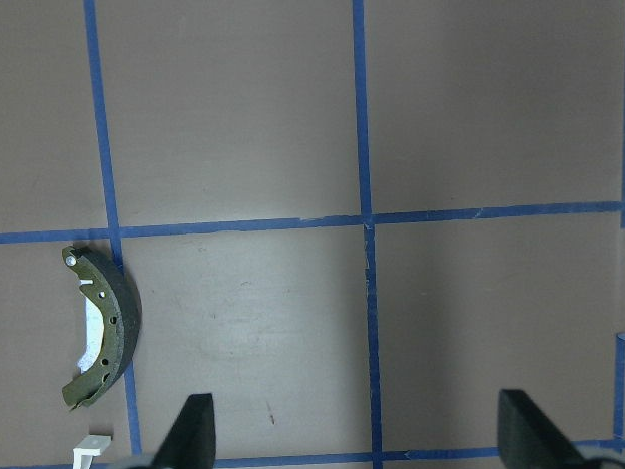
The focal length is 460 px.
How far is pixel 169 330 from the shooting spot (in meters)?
0.46

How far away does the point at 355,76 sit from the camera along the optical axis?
1.384 feet

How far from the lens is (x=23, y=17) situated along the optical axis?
42.2 cm

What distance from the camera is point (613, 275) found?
1.440 feet

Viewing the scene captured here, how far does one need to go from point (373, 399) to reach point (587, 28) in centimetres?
39.7

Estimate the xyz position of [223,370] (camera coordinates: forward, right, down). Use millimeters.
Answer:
(460, -87, 134)

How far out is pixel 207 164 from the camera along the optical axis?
43.5 centimetres

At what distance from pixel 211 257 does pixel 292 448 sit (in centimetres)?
21.0

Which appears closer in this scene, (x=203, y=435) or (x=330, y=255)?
(x=203, y=435)

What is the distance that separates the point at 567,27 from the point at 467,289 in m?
0.25

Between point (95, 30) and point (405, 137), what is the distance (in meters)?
0.30

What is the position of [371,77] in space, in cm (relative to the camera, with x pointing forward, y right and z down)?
(42.2, 5.3, -14.2)

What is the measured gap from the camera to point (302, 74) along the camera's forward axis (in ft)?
1.39

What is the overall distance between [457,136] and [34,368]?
468mm

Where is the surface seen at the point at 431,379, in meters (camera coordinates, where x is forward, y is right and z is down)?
(0.456, 0.117, 0.143)

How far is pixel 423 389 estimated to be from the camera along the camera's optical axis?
0.46 m

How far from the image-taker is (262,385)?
46.1 cm

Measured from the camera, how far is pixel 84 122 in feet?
1.42

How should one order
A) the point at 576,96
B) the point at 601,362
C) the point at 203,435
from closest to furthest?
1. the point at 203,435
2. the point at 576,96
3. the point at 601,362

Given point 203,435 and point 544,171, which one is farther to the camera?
point 544,171

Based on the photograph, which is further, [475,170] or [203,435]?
[475,170]

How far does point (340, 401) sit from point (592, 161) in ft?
1.08

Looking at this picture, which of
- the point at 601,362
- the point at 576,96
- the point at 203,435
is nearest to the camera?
the point at 203,435
